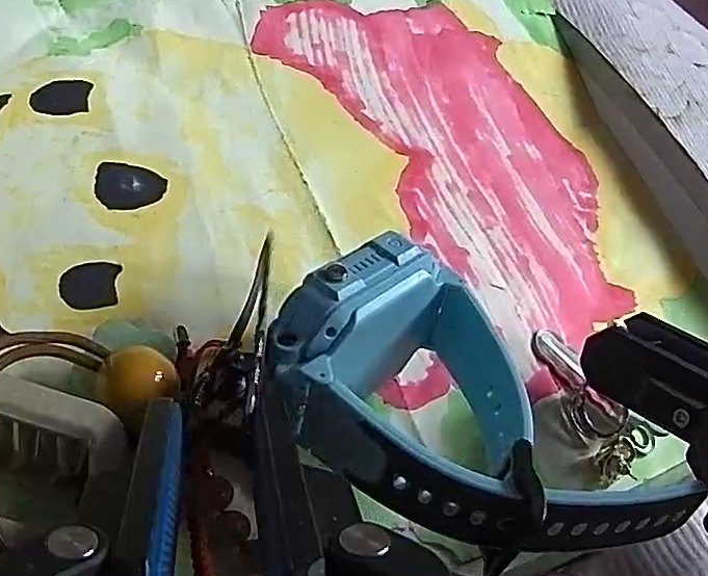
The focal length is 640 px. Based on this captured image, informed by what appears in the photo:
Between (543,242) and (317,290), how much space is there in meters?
0.137

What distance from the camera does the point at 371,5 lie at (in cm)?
27.7

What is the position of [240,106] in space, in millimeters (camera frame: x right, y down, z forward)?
(-41, -67, 228)

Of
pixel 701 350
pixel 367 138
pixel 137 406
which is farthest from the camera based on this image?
pixel 367 138

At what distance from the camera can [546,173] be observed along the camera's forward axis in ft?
0.901

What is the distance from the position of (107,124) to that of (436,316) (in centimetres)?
12.5

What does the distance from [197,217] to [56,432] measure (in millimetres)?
94

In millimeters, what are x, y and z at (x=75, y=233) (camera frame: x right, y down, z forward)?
(-78, -15, 169)

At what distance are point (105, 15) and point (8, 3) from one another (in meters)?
0.040

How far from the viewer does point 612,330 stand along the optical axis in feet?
0.574

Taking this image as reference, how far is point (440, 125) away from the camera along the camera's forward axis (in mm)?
265

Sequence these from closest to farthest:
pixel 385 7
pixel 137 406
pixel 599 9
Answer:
pixel 137 406 < pixel 385 7 < pixel 599 9

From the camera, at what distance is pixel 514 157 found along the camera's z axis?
27.3cm

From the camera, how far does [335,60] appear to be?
259mm

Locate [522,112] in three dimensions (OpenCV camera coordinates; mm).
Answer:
(83, -81, 293)

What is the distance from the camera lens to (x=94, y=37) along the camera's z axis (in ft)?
0.715

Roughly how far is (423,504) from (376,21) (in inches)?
8.74

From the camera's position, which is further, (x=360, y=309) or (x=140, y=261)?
(x=140, y=261)

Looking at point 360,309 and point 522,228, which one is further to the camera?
point 522,228

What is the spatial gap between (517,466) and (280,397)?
4.9 centimetres

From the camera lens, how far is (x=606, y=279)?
0.808 feet

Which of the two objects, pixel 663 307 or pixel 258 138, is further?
pixel 663 307

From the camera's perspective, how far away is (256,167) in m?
0.212
